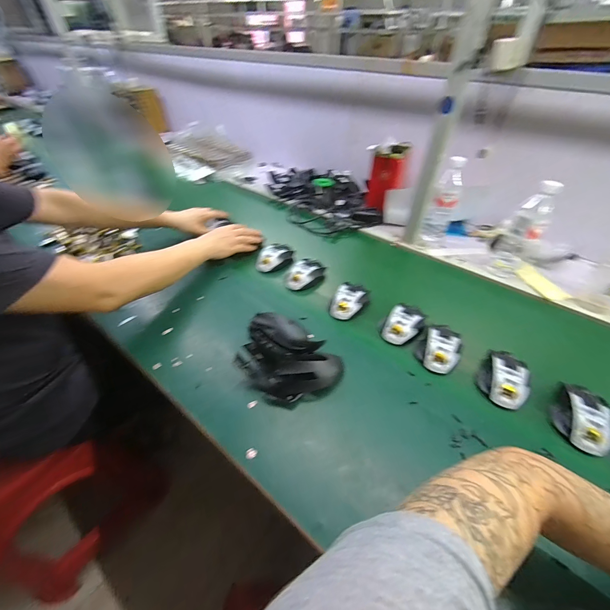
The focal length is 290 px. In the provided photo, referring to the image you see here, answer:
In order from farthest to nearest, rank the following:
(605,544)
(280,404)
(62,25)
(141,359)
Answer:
(62,25), (141,359), (280,404), (605,544)

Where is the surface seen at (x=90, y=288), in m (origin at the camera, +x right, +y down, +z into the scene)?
(-0.345, -0.026, 0.462)

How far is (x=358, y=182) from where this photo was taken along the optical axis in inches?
48.90

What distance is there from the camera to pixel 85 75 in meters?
1.623

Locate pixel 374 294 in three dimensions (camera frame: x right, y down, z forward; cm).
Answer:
(21.8, -3.2, 90.7)

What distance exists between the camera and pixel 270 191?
1.077m

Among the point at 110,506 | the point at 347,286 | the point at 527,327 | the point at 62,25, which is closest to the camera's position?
the point at 347,286

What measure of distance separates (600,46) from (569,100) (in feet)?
5.784

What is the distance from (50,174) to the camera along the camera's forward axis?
1.165 metres

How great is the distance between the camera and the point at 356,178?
4.055 feet

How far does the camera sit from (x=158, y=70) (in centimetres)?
135.1

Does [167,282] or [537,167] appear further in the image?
[537,167]

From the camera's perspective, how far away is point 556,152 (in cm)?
86.1

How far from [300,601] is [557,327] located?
82.1 cm

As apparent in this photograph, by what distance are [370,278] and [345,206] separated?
243mm

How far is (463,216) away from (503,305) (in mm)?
534

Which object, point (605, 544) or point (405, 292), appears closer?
point (605, 544)

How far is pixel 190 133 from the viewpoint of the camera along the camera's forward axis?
1.396m

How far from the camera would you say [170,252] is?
589 millimetres

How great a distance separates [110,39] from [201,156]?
95.5 cm

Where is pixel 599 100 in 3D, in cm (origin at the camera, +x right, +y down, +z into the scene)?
(69.5, -48.1, 67.8)

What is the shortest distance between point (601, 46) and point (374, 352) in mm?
2534

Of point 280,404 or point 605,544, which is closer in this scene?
point 605,544
